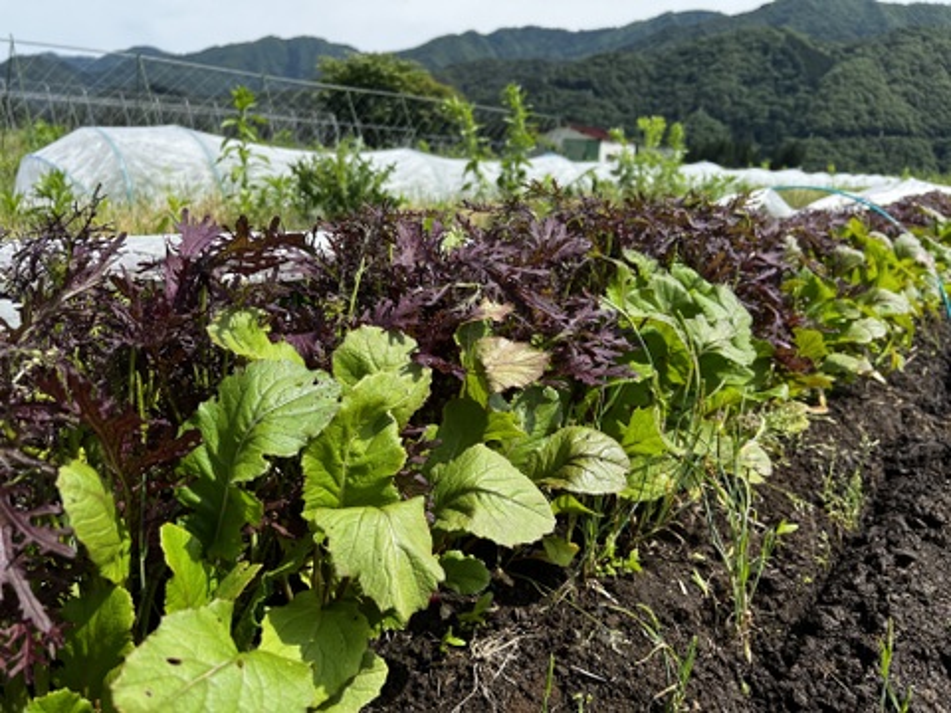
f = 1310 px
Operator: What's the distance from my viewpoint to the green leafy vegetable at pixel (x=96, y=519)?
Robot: 110.6 cm
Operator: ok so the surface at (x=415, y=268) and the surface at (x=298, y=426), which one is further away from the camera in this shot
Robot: the surface at (x=415, y=268)
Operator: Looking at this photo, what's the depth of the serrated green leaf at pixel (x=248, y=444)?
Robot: 116.4 cm
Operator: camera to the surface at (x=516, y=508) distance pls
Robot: 122.1 cm
